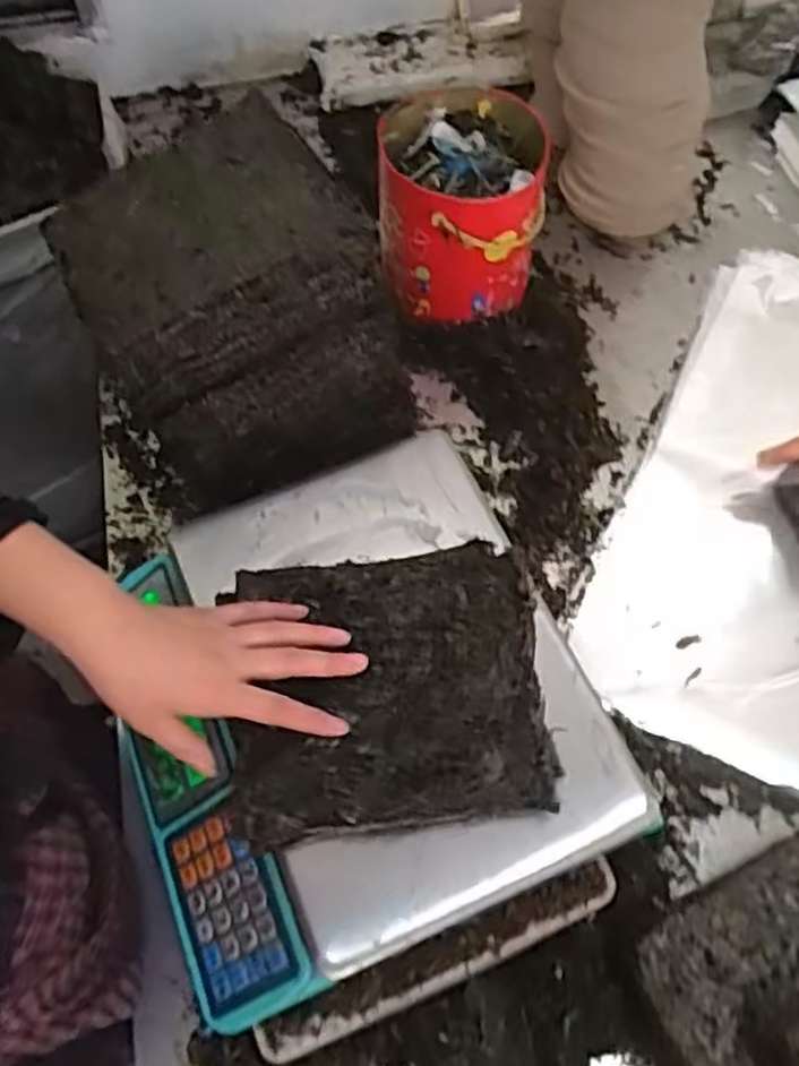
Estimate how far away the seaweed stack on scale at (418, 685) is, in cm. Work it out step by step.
Edges: (226, 813), (561, 766)
True size ≈ 22.2 cm
Size in the image = sqrt((561 - 226)^2 + (813 - 766)^2) = 338 px
Focal length ≈ 850 px
Depth = focal length * true size / size in the image = 850 * 22.2 / 338 = 55.8 cm
